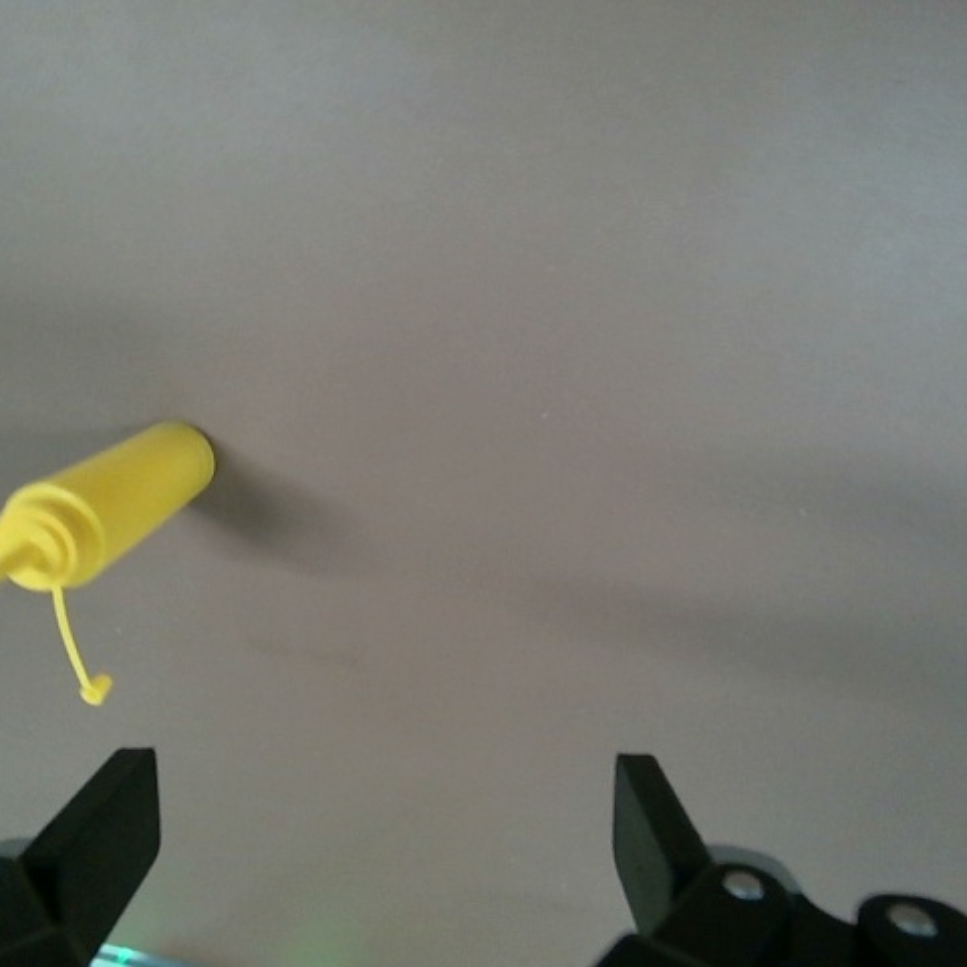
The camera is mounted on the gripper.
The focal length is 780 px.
### wrist camera: gripper needs up or down to point at the yellow squeeze bottle?
A: down
B: up
B: up

### How far apart sideways are the gripper tips and the yellow squeeze bottle, and in what direction?
A: right 14.7 centimeters
B: left 14.7 centimeters
B: left 14.7 centimeters

### What distance along the pointing axis separates the jaws from the yellow squeeze bottle?
A: 44.4 centimeters
B: 27.4 centimeters
C: 16.9 centimeters
C: 16.9 centimeters

